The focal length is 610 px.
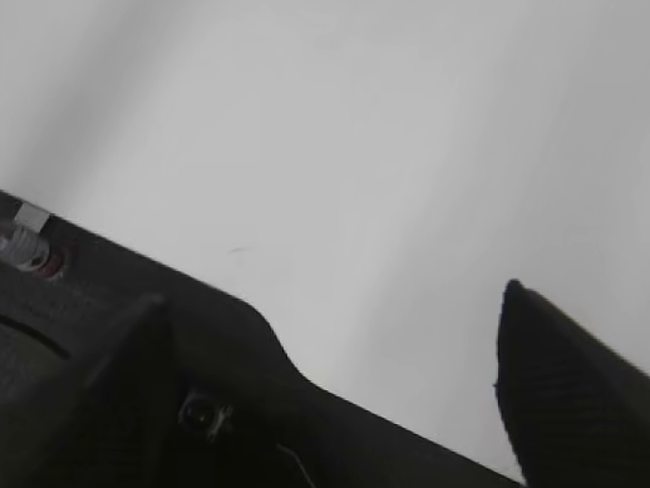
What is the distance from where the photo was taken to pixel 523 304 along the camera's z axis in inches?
4.30

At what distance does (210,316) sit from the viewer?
1068 mm

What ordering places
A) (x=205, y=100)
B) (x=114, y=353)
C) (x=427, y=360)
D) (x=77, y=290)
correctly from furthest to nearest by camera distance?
(x=77, y=290)
(x=205, y=100)
(x=427, y=360)
(x=114, y=353)

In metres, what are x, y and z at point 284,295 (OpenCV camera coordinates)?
(-0.024, 0.030, 0.367)

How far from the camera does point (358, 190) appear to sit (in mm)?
378

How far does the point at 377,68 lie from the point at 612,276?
19.2 cm

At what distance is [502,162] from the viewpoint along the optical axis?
14.66 inches

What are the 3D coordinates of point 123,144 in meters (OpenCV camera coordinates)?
(-0.132, -0.065, 0.404)

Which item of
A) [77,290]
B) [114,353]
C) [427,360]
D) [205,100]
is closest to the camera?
[114,353]

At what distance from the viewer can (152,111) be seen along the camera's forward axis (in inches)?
16.06

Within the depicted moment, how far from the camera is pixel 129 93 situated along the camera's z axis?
0.413 metres

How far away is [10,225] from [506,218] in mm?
957

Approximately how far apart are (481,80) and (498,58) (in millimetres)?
20

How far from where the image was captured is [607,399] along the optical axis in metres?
0.081

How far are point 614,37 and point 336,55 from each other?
178 millimetres

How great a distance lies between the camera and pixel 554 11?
0.393m

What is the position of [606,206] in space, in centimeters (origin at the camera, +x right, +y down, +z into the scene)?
(16.6, -2.2, 35.9)

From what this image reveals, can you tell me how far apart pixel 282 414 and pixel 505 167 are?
0.731 m

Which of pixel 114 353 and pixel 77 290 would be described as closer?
pixel 114 353

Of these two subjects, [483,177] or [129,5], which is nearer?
[483,177]

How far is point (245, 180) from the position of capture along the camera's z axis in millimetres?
388

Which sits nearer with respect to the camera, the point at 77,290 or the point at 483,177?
the point at 483,177

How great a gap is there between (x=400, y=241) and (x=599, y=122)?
5.64 inches
